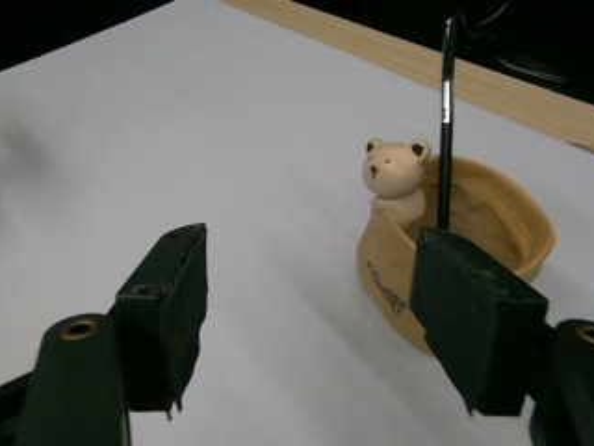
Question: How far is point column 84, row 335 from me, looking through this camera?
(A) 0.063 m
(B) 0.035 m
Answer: A

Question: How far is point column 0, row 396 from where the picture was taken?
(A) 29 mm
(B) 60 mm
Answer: B

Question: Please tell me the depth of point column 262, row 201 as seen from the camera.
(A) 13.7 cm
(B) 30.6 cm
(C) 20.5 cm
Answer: B

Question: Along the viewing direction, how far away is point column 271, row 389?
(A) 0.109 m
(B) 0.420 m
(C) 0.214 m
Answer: C

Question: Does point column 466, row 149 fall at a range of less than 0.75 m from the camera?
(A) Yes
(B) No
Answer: A

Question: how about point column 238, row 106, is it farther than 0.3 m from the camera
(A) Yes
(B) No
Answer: A

